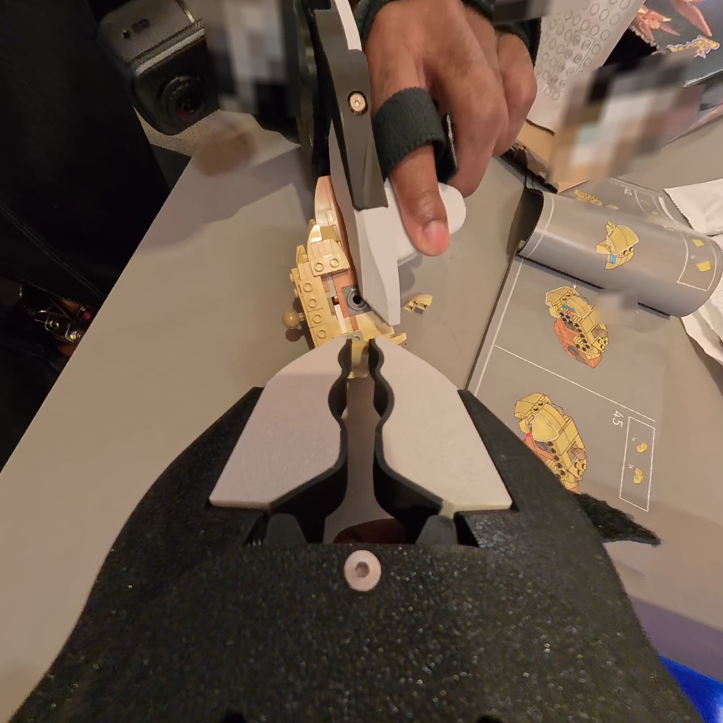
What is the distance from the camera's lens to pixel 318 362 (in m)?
0.107

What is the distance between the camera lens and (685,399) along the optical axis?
0.698ft

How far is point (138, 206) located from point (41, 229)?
0.083 metres

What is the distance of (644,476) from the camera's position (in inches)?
7.40

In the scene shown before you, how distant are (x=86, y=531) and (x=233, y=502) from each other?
5.92 inches

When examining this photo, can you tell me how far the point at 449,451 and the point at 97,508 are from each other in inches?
7.19

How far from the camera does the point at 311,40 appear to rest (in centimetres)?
12.6

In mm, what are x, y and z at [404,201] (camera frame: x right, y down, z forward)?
(19, -71, 135)

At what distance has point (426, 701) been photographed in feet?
0.124

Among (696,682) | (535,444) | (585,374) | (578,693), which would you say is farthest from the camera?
(585,374)

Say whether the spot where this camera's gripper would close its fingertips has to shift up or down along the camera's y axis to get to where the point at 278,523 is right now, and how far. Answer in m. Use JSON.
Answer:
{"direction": "down", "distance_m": 0.041}

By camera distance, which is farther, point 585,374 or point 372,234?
point 585,374

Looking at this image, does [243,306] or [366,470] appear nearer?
[366,470]

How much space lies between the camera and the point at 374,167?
5.01 inches

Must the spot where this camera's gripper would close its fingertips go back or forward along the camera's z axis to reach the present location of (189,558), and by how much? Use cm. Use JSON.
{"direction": "back", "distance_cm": 9.0}

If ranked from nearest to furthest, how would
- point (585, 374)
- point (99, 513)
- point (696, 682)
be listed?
point (696, 682)
point (99, 513)
point (585, 374)

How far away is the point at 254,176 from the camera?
0.251 m

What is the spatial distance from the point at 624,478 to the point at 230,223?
1.041 feet

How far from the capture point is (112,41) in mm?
121

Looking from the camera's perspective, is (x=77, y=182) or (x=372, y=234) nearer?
(x=372, y=234)

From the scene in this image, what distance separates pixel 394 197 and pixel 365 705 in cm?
15.7

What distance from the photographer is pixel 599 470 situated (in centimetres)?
18.6

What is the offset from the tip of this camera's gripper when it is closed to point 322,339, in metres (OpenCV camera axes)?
(-0.020, -0.002, 0.014)

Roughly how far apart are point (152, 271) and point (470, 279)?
22.9cm

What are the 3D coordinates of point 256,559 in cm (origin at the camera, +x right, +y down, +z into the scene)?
(-1.7, 3.3, 5.1)

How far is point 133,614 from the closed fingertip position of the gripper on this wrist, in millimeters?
114

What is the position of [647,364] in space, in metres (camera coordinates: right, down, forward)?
(0.205, 0.002, 0.218)
